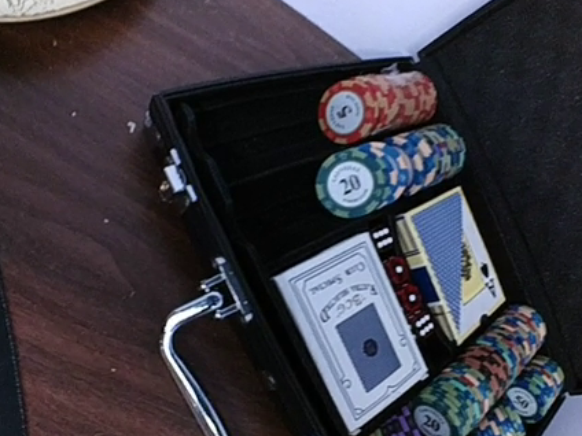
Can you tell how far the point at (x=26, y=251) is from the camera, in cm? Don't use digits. nineteen centimetres
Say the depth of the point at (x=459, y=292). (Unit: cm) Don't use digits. twenty-eight centimetres
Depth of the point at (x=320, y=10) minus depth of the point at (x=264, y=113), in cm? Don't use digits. six centimetres
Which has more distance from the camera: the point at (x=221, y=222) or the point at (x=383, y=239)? the point at (x=383, y=239)
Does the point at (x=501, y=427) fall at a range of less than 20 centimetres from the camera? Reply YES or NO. NO
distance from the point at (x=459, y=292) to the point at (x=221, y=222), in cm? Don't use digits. sixteen centimetres
